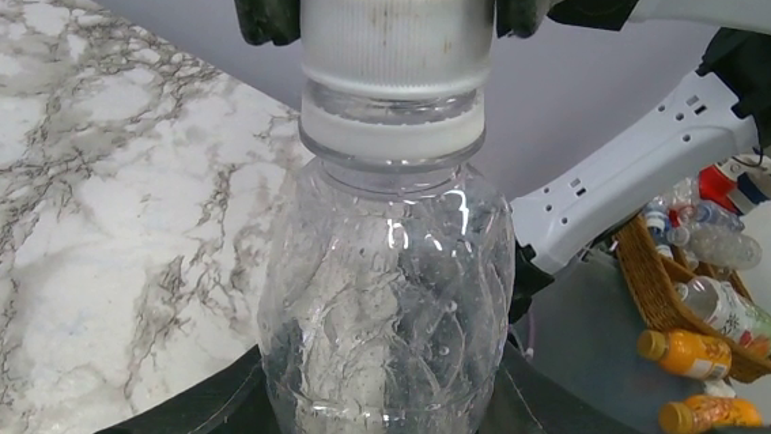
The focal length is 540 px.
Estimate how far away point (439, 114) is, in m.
0.081
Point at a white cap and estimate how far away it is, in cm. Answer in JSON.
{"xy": [397, 25], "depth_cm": 7.1}
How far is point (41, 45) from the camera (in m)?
0.520
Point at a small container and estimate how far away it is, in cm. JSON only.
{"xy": [690, 418], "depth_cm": 66.1}
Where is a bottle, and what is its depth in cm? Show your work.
Position in the image: (681, 351)
Edges: (638, 344), (730, 363)
Span in the image = √((730 − 638)² + (363 − 344)²) = 94 px
True span ≈ 13.3 cm
Depth = focal length × true span ÷ span in the image = 540 × 13.3 ÷ 94 = 76.4 cm
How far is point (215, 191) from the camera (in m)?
0.527
